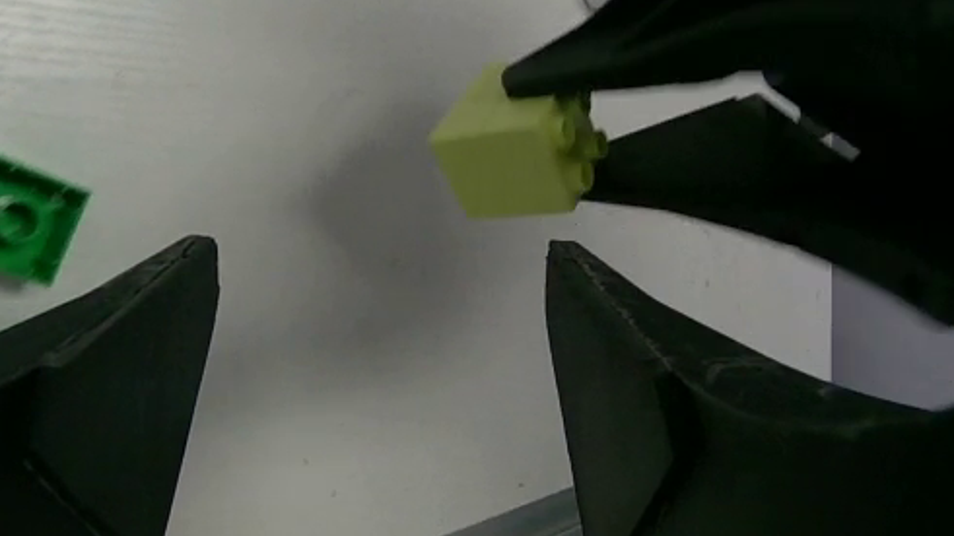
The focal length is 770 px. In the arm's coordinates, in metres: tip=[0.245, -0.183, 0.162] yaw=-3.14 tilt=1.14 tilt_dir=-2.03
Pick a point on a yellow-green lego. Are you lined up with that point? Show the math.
Yellow-green lego: pixel (511, 154)
Where the gripper would land, going straight down: (90, 239)
Offset right in the image ≈ 0.074 m
Offset up in the image ≈ 0.026 m
Image right, in the arm's axes = (cos(yaw), sin(yaw)) = (cos(-3.14), sin(-3.14)) = (-1.000, -0.002)
Image up, in the arm's axes = (-sin(yaw), cos(yaw)) = (0.002, -1.000)
Move = offset right × image right + offset up × image up = 0.074 × (-1.000, -0.002) + 0.026 × (0.002, -1.000) = (-0.074, -0.026) m
Goal = tip + move = (0.245, -0.183) + (-0.074, -0.026) = (0.171, -0.209) m
Distance to move = √((-0.074)² + (-0.026)²) = 0.078 m
Lined up (within 0.02 m)? 0.078 ≥ 0.02, so no
